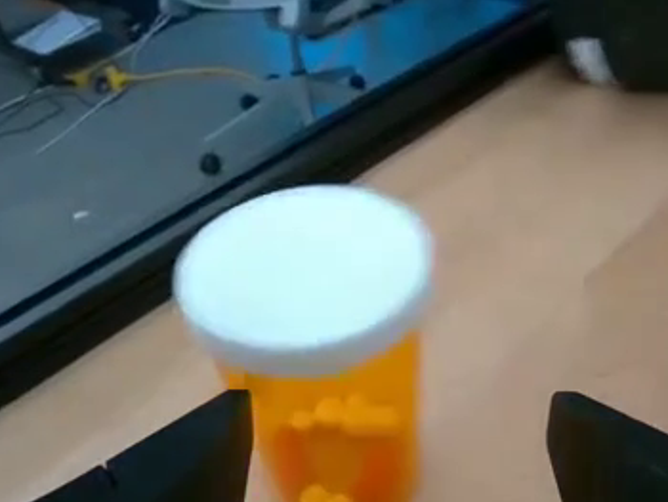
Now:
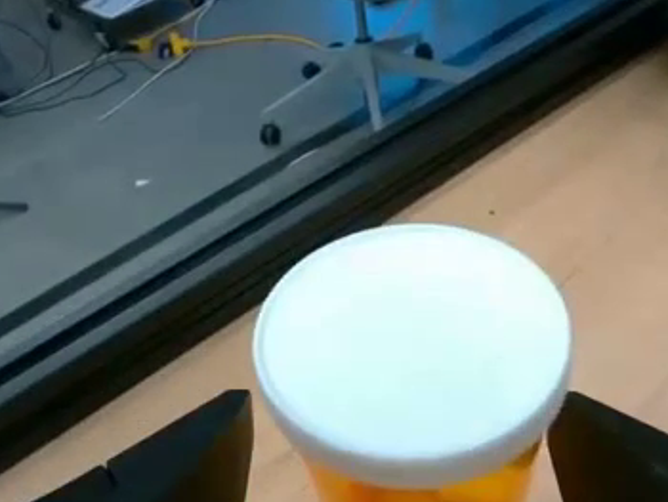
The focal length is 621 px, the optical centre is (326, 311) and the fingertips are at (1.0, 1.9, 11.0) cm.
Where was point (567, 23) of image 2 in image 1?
[467, 38]
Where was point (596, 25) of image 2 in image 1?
[492, 40]
